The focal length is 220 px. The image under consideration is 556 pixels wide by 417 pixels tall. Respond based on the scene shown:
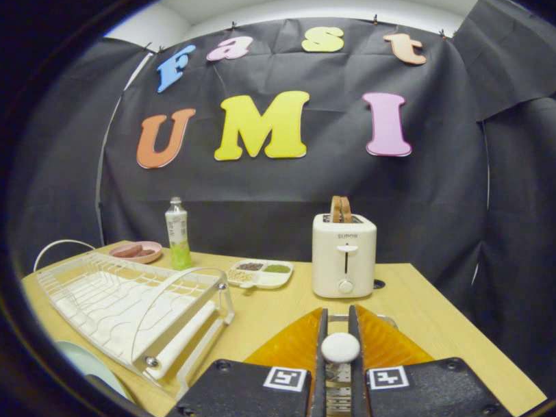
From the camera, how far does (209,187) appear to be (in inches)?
32.64

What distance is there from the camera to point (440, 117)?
61.0cm

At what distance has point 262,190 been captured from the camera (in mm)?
782

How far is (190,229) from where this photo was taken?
851mm

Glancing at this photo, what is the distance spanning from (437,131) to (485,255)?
577mm

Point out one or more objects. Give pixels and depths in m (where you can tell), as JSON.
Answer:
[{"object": "white spoon", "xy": [340, 347]}, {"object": "white wire dish rack", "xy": [128, 305]}, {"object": "green-label bottle", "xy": [178, 234], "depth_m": 0.553}, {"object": "white toaster", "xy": [344, 257], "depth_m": 0.377}, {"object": "divided snack tray", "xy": [260, 272], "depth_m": 0.530}, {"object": "pale green plate", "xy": [81, 363]}]

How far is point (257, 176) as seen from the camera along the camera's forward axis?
0.786 metres

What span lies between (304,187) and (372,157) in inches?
10.46

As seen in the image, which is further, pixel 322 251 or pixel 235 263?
pixel 235 263

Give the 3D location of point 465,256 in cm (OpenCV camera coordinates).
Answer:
(69.3, 20.5, 58.7)

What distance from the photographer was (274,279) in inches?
19.18

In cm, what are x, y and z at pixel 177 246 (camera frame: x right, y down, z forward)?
(-28.6, 10.8, 55.3)

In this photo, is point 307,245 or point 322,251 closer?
point 322,251

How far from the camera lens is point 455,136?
1.932 ft

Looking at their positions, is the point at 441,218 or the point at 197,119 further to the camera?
the point at 197,119

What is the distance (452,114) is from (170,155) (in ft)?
3.869

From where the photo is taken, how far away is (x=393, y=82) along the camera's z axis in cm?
65.3

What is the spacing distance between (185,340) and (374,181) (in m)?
0.727
